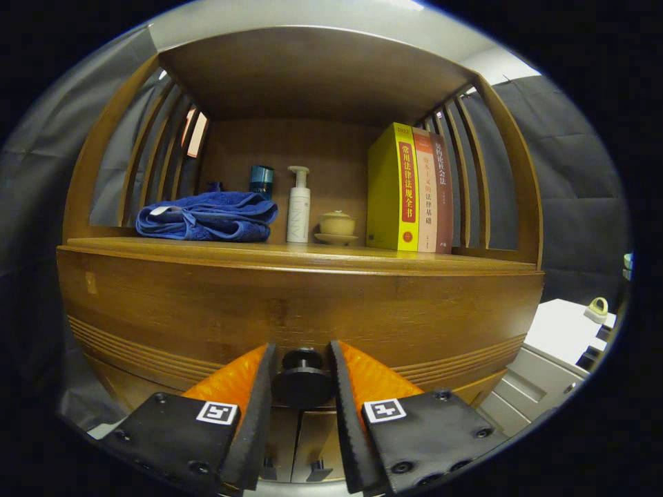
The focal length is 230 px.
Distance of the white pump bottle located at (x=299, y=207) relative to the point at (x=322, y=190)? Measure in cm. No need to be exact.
11

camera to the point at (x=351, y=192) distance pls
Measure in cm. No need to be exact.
68

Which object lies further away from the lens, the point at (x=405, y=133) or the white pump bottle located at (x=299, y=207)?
white pump bottle located at (x=299, y=207)

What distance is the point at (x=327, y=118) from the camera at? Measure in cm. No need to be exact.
63

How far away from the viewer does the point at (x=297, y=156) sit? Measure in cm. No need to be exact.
64

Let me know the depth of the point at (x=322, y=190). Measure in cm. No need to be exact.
67

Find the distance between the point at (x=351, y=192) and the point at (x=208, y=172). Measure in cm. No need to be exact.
45

